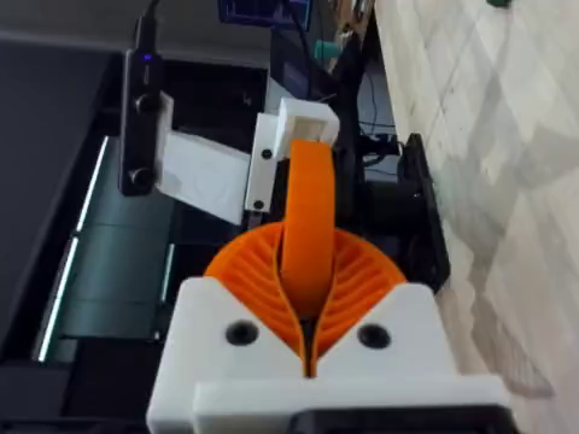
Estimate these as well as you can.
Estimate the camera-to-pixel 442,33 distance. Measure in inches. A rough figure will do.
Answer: 19 inches
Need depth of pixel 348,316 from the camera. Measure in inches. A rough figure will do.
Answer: 5 inches
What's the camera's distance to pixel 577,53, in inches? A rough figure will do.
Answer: 11 inches
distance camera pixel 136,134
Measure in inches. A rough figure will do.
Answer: 14 inches
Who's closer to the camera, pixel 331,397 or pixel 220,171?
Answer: pixel 331,397
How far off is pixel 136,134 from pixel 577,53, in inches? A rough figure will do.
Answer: 13 inches
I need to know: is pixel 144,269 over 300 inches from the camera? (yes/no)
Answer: no
